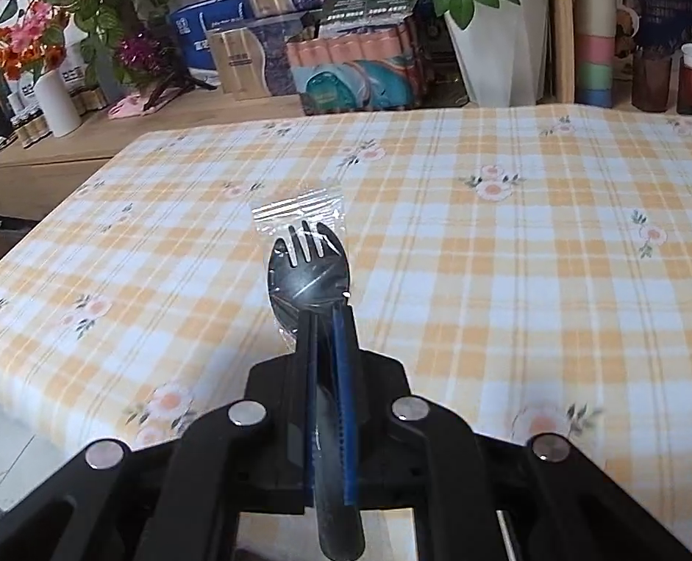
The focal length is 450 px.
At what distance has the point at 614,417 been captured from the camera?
0.824 ft

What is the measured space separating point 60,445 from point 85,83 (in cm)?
116.6

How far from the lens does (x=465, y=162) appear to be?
0.506 m

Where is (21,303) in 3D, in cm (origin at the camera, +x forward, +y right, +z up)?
(45.8, -39.8, -4.4)

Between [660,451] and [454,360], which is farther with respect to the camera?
[454,360]

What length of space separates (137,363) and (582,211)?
0.438 m

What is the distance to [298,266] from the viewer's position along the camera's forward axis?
0.446 feet

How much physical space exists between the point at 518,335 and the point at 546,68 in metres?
0.521

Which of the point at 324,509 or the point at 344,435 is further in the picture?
the point at 324,509

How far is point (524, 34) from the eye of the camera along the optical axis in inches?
21.06

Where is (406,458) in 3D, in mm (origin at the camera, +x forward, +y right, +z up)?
(77, 11, -32)

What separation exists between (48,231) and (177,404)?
0.441 meters

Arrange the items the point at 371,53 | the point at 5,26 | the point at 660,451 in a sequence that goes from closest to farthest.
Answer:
1. the point at 660,451
2. the point at 371,53
3. the point at 5,26

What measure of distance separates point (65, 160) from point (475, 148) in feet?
3.302

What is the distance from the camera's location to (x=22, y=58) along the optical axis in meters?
0.936

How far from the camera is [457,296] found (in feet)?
1.185

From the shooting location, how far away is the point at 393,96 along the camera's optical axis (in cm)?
64.8

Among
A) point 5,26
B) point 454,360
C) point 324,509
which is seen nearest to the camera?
point 324,509

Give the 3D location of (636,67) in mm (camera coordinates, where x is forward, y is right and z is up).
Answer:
(551, 470, 315)

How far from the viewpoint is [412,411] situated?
0.275 feet

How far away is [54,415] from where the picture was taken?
1.098 ft

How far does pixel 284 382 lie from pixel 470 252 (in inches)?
12.93

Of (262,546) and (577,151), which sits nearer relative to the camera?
(262,546)
